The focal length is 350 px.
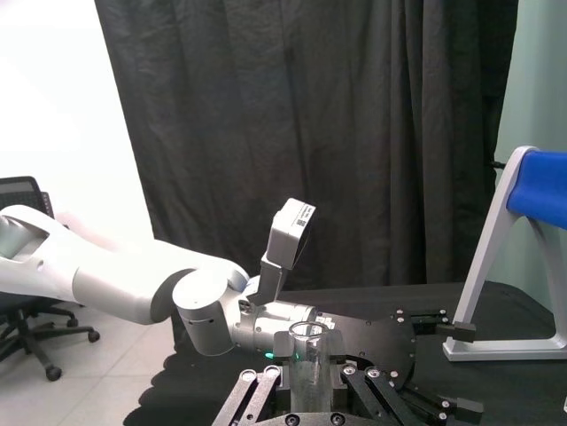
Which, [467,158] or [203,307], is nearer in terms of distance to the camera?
[203,307]

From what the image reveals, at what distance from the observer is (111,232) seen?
208.4 cm

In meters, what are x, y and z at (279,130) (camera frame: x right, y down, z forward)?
(-0.025, -0.297, 1.169)

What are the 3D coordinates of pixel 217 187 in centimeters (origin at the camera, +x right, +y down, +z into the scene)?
(-25.5, -11.3, 128.2)

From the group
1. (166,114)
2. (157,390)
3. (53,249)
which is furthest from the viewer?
(166,114)

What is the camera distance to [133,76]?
4.142ft

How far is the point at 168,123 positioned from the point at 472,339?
122.1 cm

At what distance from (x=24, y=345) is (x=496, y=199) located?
2.259 m

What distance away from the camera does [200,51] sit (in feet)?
3.832

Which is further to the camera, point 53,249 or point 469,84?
point 469,84

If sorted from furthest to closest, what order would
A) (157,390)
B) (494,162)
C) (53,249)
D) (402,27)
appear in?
(494,162)
(402,27)
(157,390)
(53,249)

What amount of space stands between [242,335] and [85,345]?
1.995 metres

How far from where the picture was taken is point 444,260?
0.792 m

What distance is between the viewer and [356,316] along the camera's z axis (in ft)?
1.970

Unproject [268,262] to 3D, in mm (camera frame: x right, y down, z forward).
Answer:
(-14, 35, 280)

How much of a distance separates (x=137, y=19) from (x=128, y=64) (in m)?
0.153

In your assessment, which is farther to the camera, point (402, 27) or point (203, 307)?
point (402, 27)

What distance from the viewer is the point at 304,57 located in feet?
3.582

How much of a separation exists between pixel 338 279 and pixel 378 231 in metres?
0.257

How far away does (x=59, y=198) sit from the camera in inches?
83.02

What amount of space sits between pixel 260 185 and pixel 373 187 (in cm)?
39.7

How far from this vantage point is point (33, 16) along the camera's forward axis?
6.031 feet

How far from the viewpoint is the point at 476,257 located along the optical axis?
440 mm
